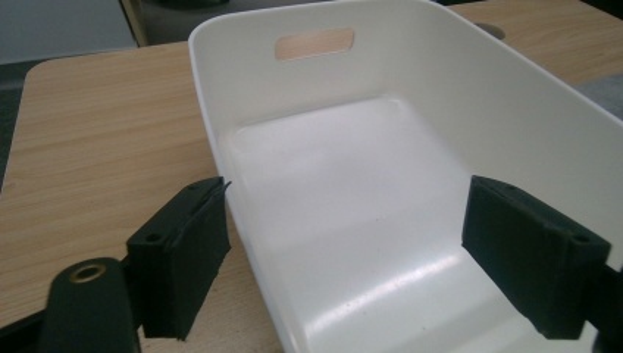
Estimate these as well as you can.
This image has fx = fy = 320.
Q: How much greater is the camera distance to the spot at x=138, y=52 than to the spot at x=573, y=296 in millimetres?
A: Around 286 mm, I think.
Q: Estimate, in the real 3D scene, the distance from the spot at x=138, y=52 to the spot at x=85, y=230. Answer in millimetres.
A: It's about 227 mm.
Q: Is the spot at x=212, y=25 nearer the camera than the spot at x=379, y=203, or is it the reverse?
A: Should be the spot at x=212, y=25.
Q: does the spot at x=85, y=230 sit further than 500 mm away from the lens
Answer yes or no.
A: no
